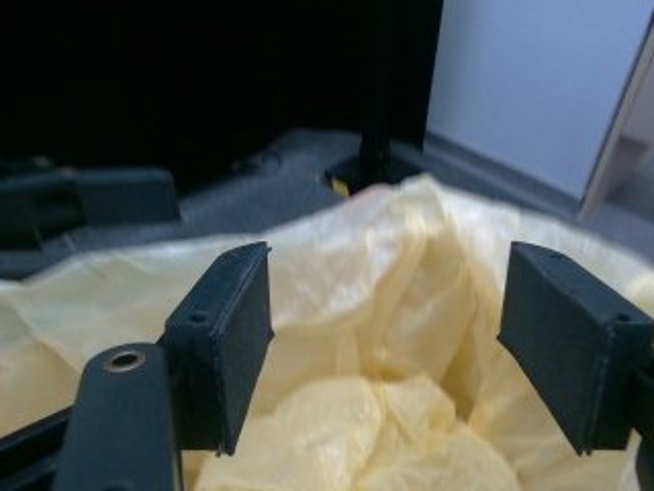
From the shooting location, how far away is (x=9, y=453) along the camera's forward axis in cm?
6.5

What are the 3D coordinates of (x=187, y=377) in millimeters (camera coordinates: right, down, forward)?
(-22, 21, 71)

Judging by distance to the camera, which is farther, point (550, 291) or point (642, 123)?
point (642, 123)

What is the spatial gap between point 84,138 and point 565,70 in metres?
1.409

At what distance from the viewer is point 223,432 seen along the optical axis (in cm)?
7.4

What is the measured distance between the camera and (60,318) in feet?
0.391

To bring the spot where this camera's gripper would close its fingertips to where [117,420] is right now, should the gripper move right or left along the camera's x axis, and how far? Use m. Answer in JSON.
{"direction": "left", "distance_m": 0.040}

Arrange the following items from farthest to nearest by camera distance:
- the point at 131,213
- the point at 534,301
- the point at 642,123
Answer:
the point at 642,123
the point at 131,213
the point at 534,301

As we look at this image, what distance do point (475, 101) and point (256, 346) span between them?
174.0 centimetres

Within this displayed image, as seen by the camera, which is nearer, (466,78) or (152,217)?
(152,217)

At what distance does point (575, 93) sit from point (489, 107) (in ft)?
1.055

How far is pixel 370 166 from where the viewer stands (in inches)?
67.48

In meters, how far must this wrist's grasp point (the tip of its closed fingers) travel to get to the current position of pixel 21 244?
0.161

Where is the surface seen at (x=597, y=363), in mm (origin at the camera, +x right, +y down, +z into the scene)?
(43, 19, 68)

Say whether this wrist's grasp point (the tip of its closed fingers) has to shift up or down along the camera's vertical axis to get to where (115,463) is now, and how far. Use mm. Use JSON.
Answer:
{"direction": "down", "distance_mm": 17}

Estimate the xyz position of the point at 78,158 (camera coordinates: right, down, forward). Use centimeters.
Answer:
(-66.7, -23.4, 122.7)

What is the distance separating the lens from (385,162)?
1.721 m

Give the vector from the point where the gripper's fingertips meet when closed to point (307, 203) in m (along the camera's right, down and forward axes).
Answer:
(-0.079, -0.151, 1.428)

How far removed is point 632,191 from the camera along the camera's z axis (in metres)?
1.579

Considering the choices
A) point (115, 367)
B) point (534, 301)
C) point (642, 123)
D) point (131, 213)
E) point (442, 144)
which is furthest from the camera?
point (442, 144)

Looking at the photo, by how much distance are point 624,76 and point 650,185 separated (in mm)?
601

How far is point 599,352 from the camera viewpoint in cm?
6.8

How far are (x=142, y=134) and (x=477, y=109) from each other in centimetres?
116.9

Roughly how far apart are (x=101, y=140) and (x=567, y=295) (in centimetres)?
137.6

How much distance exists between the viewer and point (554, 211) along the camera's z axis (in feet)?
5.015

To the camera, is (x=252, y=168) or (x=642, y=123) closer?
(x=642, y=123)

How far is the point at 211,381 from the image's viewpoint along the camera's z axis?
0.071m
